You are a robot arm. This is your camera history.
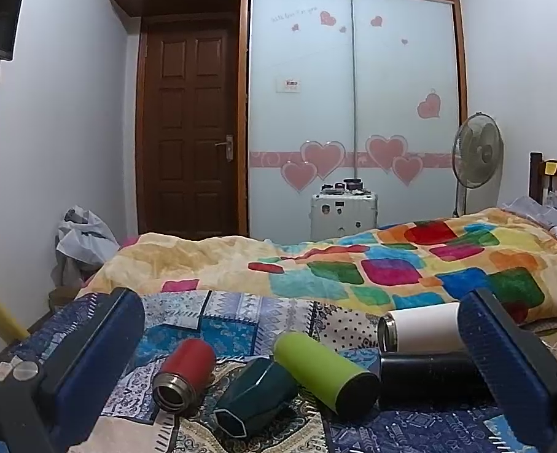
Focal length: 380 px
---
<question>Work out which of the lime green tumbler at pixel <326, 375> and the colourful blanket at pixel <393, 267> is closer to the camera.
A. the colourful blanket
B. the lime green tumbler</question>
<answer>B</answer>
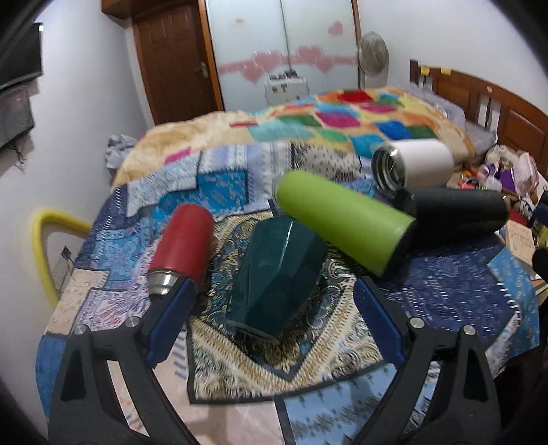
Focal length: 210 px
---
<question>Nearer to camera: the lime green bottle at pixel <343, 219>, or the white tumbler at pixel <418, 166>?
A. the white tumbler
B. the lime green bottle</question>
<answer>B</answer>
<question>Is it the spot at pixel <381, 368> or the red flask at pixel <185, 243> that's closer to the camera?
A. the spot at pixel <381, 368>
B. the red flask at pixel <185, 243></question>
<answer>A</answer>
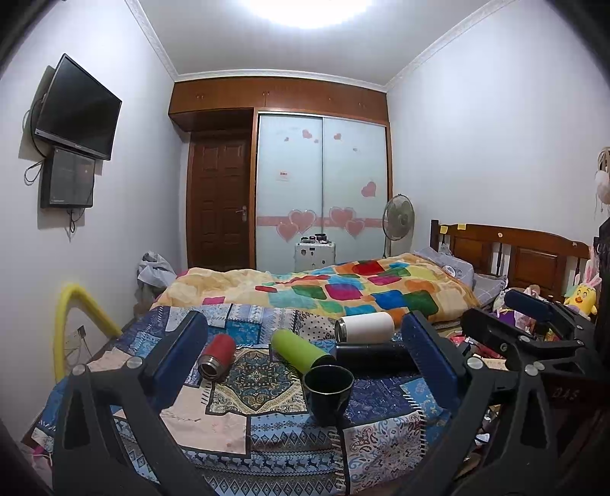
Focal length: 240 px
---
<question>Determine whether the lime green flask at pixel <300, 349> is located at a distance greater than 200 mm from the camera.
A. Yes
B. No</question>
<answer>A</answer>
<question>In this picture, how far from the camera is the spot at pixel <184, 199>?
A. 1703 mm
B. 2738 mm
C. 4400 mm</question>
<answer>B</answer>
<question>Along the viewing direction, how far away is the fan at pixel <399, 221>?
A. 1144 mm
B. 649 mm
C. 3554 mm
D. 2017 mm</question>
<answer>D</answer>
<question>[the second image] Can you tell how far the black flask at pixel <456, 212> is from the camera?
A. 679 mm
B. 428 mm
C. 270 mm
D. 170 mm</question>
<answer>D</answer>
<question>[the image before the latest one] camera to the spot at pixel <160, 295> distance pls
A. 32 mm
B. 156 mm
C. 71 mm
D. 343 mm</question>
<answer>B</answer>
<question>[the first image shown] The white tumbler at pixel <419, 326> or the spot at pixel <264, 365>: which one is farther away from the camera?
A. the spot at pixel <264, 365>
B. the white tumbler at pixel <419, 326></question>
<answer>B</answer>
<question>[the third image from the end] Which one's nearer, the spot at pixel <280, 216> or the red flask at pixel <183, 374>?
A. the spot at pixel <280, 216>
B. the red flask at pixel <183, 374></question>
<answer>B</answer>
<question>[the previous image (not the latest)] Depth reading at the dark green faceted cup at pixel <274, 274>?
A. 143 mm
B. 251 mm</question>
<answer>A</answer>
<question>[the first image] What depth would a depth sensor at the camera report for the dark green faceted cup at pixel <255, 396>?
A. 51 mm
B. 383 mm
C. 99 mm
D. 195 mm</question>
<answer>B</answer>
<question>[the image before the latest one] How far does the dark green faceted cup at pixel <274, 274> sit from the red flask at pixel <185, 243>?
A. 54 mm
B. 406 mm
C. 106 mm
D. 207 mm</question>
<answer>C</answer>
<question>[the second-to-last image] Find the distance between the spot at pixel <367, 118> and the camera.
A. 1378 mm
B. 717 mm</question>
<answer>B</answer>
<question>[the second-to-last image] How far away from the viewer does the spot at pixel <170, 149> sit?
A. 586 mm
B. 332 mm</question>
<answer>A</answer>
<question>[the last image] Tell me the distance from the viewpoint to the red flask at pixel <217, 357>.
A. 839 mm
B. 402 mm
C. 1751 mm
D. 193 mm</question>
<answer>B</answer>
